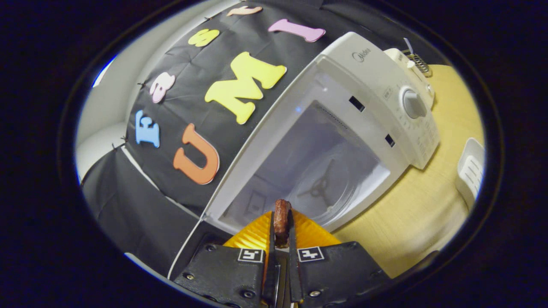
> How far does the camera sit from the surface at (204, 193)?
The z-distance from the camera to the surface at (204, 193) is 71.0 centimeters.
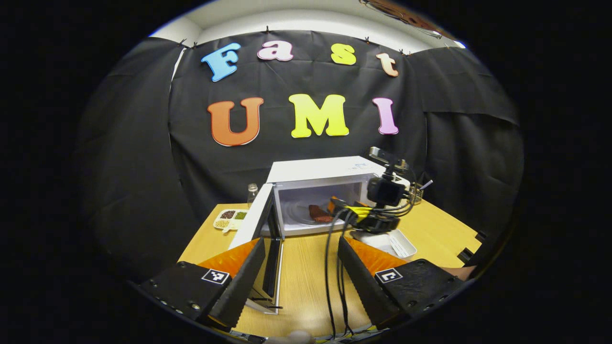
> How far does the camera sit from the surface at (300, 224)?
The z-distance from the camera to the surface at (300, 224) is 50.9 centimeters.
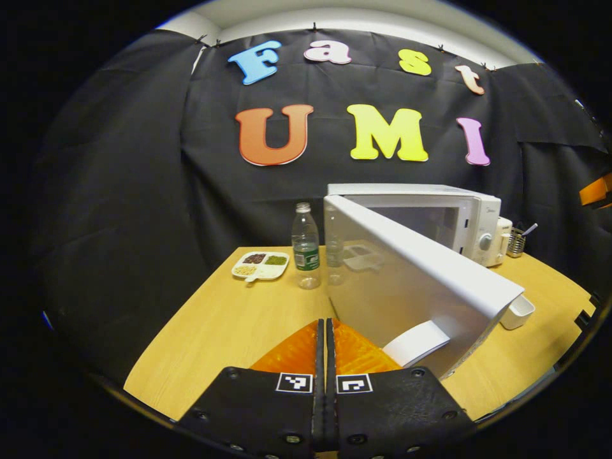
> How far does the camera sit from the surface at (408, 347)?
The z-distance from the camera to the surface at (408, 347) is 8.3 centimeters.
